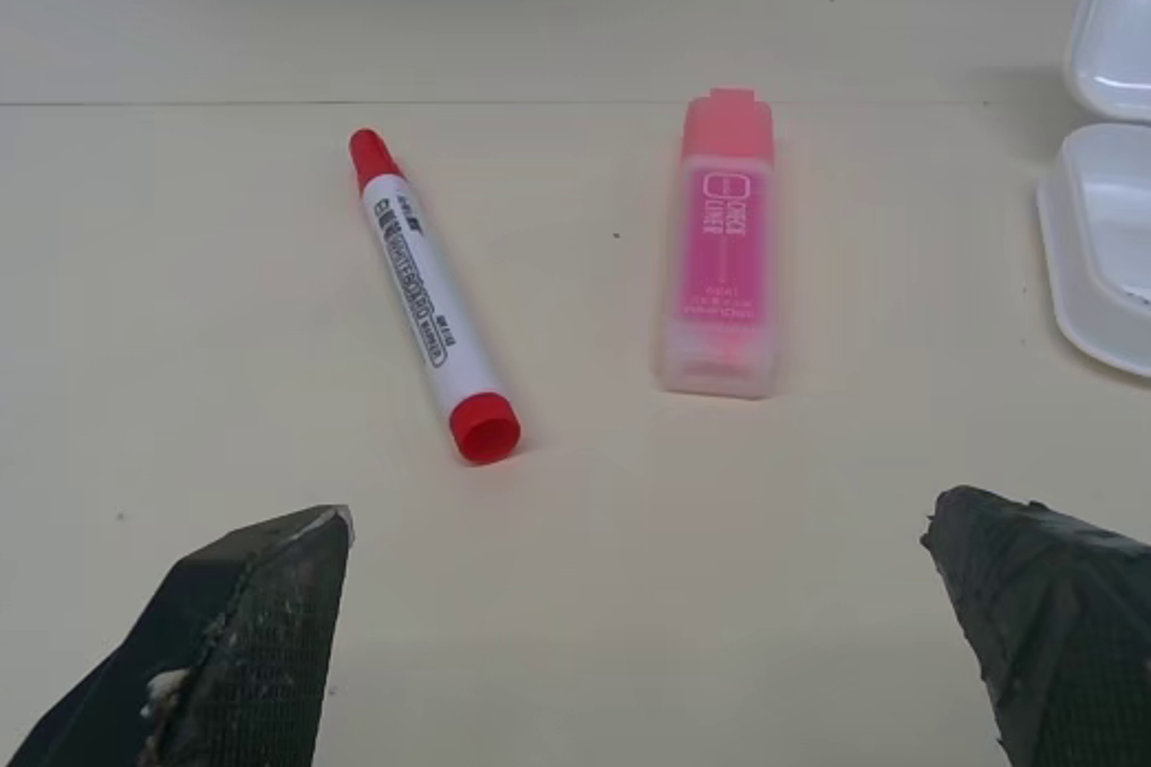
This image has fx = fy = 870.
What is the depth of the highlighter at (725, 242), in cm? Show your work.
Real size: about 2.3 cm
Edge pixels: (678, 238), (775, 247)
Apparent size = sqrt((775 - 678)^2 + (247 - 238)^2) = 97 px
Distance from the camera = focal length * real size / apparent size = 870 * 2.3 / 97 = 20.6 cm
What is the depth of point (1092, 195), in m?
0.25
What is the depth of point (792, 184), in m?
0.26
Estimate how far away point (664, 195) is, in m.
0.25
